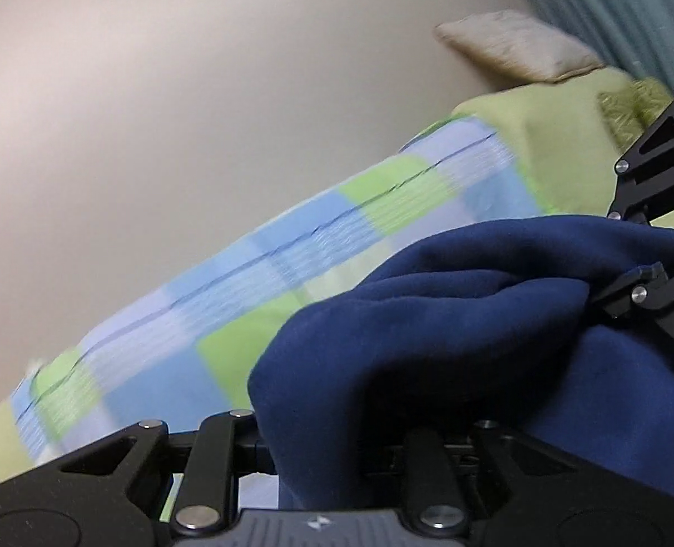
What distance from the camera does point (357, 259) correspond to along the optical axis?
649 millimetres

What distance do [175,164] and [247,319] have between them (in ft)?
1.451

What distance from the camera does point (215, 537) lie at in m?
0.054

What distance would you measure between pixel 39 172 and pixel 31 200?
2.46 inches

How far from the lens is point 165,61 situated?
838 millimetres

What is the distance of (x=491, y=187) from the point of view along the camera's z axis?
28.62 inches

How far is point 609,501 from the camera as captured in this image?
5.5 centimetres

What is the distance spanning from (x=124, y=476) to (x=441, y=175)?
2.380 feet

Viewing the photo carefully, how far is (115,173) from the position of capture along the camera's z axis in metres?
0.783

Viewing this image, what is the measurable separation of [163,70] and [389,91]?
575 mm

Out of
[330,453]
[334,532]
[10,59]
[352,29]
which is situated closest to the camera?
[334,532]

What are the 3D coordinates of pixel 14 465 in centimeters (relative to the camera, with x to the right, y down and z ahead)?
(-51.3, 29.6, 46.1)

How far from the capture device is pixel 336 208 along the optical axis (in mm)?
699

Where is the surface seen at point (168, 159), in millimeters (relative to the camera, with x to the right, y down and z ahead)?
(-358, -249, 824)

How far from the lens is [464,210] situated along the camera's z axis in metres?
0.702

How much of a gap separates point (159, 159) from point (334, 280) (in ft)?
1.612

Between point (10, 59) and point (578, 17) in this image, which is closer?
point (10, 59)

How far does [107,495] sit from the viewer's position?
5.9 cm

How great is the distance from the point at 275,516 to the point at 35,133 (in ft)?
3.297

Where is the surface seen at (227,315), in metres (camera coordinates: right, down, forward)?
(-0.157, 0.060, 0.587)

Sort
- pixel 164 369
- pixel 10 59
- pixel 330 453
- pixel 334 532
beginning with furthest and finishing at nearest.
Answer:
pixel 10 59 > pixel 164 369 > pixel 330 453 > pixel 334 532

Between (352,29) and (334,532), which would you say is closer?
(334,532)
